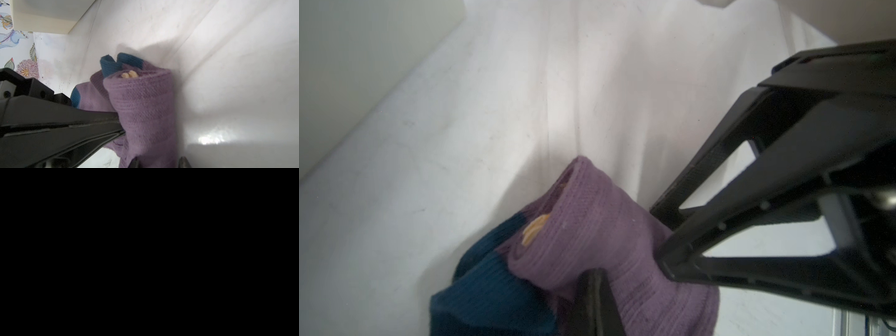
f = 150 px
[request] Depth estimate for the socks at (147, 116), please. Report lengths in inches.
[reply] 3 inches
